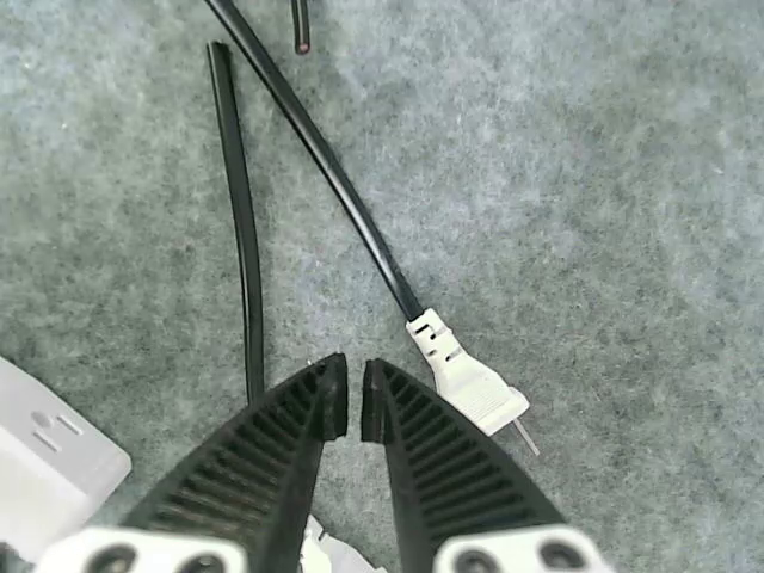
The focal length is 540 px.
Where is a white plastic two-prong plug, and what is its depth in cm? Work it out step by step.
Pixel: (468, 382)
Endpoints: (407, 324), (536, 446)
Size in the image = √((536 − 407)² + (446 − 324)²) = 178 px
Real size ≈ 5.3 cm
Depth = focal length × real size ÷ size in the image = 540 × 5.3 ÷ 178 = 16.1 cm
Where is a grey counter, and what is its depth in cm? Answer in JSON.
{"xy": [597, 179], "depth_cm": 16.3}
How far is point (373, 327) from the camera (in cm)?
15.9
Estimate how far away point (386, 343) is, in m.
0.160
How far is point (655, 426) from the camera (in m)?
0.174
